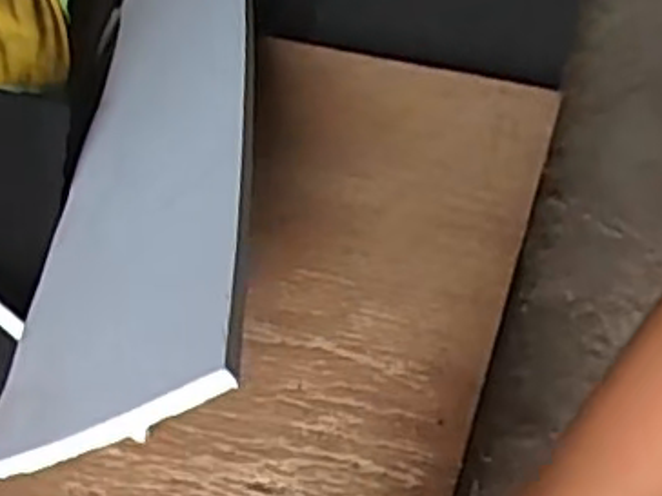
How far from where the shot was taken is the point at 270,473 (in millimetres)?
549

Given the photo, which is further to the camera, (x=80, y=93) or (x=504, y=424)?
(x=80, y=93)

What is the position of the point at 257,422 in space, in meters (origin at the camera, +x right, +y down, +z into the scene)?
(-0.041, 0.094, 0.567)

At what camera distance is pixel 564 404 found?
690 mm

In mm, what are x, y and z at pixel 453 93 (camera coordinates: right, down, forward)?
(82, -106, 738)

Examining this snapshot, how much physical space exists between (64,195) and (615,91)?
489 millimetres

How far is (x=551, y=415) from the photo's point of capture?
68.1 centimetres

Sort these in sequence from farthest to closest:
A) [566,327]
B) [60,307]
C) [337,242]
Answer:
[566,327] → [337,242] → [60,307]

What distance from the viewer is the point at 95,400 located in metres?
0.455

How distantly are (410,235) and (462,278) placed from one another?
4.2 cm

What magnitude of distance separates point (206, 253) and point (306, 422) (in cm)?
11.1

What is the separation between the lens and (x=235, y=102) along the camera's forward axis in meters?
0.653

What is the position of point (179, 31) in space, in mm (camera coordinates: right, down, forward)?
(-116, -165, 783)

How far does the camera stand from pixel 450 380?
1.936 ft

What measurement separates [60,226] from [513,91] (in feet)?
1.065

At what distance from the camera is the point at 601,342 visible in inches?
28.37

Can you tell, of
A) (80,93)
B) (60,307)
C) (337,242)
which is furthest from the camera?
(80,93)

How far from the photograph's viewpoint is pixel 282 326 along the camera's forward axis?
0.606m

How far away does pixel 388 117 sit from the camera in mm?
717

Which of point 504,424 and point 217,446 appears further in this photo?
point 504,424

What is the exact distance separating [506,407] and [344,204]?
16.2 cm

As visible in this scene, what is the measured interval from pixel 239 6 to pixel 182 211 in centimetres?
24.1

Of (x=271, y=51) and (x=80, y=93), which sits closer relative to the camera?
(x=271, y=51)
